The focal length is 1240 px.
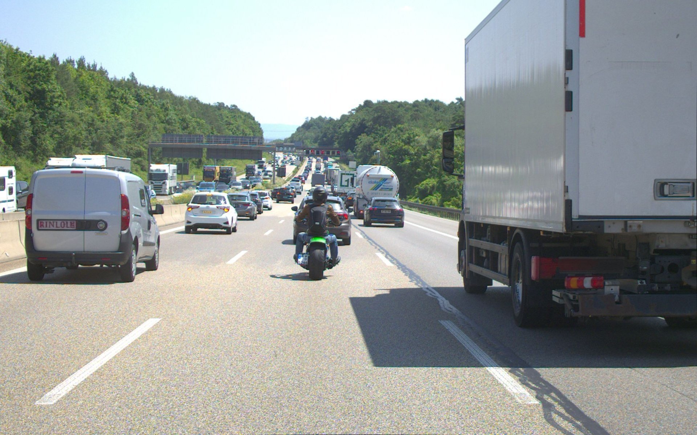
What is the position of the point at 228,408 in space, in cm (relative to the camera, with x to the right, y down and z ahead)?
(-83, 137, 877)

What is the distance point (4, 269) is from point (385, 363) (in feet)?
43.1

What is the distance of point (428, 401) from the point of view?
9.24 metres

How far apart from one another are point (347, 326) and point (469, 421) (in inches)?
228

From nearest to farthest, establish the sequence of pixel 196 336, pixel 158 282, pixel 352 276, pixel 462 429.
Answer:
pixel 462 429
pixel 196 336
pixel 158 282
pixel 352 276

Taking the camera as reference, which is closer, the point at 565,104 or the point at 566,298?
the point at 565,104

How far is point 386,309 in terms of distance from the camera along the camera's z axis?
16.3m

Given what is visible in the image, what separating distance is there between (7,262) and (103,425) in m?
17.2

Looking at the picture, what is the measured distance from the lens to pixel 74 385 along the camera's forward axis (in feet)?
31.8

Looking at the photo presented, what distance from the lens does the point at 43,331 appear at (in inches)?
527

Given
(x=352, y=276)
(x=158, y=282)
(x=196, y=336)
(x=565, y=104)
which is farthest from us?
(x=352, y=276)

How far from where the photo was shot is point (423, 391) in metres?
9.64

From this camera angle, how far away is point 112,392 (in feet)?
30.8

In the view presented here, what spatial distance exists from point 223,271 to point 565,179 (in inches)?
482

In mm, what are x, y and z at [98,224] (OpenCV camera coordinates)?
(-3923, 180, 19714)

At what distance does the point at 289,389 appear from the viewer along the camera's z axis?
970 centimetres

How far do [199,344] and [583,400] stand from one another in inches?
176

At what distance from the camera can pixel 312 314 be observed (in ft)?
51.0

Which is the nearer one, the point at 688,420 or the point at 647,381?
the point at 688,420

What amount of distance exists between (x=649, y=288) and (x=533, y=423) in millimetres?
3721

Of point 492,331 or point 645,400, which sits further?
point 492,331

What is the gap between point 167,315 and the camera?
1511 cm

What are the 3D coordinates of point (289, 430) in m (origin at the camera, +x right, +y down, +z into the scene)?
(-0.36, 1.39, 7.98)
